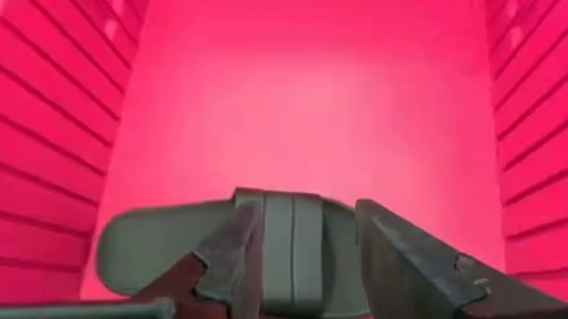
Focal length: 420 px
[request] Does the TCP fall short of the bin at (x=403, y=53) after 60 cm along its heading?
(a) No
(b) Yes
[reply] (a) No
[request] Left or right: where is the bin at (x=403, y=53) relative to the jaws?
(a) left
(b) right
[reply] (b) right
